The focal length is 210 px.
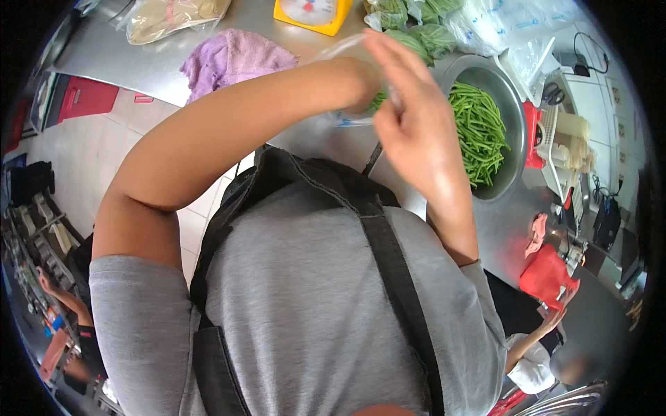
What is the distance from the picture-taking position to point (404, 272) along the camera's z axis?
161 mm

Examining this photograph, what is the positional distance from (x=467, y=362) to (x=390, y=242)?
140mm

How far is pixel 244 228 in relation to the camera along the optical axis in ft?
0.53

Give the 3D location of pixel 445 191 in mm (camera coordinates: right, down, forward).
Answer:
(99, -21, 158)

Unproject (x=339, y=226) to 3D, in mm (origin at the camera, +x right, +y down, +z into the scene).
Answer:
(12, 9, 192)

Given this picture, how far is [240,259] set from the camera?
14.5 centimetres

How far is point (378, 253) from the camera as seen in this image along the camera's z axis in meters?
0.17

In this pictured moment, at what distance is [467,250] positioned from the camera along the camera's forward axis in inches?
9.25

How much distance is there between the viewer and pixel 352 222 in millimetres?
199

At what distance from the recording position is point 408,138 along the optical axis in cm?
14.4

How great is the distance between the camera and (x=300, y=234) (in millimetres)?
174

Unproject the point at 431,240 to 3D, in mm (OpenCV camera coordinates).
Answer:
(101, 23, 186)

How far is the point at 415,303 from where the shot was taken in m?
0.15
